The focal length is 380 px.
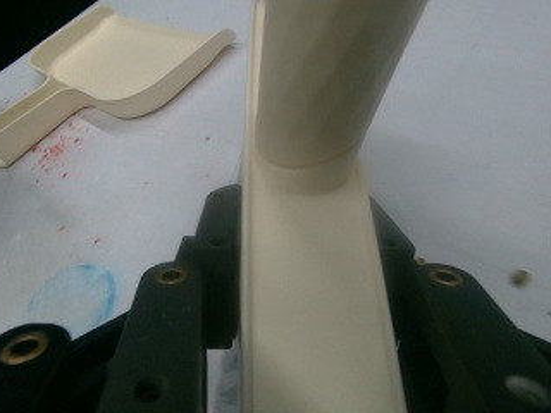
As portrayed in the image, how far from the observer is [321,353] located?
66mm

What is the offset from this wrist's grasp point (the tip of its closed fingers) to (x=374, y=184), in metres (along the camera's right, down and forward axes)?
(0.042, -0.016, 0.061)

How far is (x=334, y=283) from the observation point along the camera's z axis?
0.075 metres

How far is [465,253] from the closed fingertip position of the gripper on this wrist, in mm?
77

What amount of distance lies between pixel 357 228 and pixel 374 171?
100 millimetres

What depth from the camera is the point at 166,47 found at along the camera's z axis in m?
0.296

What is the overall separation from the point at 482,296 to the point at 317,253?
31 millimetres

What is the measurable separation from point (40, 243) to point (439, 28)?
26.6 cm

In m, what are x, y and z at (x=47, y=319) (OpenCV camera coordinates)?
(-0.108, 0.053, 0.170)

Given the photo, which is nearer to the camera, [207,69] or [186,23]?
[207,69]

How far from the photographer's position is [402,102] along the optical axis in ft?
0.662

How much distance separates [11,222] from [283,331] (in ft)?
0.721

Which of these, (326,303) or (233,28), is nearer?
(326,303)

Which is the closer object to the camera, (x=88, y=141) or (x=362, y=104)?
(x=362, y=104)

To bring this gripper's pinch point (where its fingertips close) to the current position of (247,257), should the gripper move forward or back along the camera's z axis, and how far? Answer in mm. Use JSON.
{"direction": "back", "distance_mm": 34}

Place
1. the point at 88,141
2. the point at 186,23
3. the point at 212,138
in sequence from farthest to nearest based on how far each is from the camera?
the point at 186,23 → the point at 88,141 → the point at 212,138

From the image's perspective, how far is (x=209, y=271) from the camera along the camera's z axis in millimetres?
79

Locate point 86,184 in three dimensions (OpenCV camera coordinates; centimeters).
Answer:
(-11.5, -1.3, 22.1)

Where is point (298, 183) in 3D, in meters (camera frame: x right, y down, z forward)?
(0.005, -0.006, 0.090)

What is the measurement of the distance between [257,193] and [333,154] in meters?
0.020

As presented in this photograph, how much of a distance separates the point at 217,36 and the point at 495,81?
0.565 feet

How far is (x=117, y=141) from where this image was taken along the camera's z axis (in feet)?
0.785

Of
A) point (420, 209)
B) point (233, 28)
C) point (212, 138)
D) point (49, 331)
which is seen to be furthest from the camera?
point (233, 28)

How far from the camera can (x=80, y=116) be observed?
0.269 meters

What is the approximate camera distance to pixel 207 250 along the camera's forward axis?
0.081 m

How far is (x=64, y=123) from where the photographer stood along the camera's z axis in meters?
0.268

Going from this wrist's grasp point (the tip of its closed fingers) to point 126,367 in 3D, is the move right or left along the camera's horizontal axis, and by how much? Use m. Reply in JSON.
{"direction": "left", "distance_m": 0.024}
